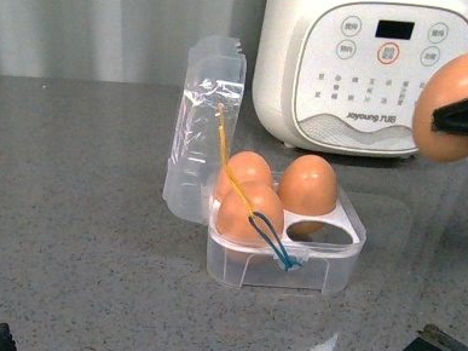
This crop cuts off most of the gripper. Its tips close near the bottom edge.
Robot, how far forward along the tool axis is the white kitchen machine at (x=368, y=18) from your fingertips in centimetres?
38.0
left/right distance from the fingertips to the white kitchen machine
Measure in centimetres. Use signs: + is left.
-16.7
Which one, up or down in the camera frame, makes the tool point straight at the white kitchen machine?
up
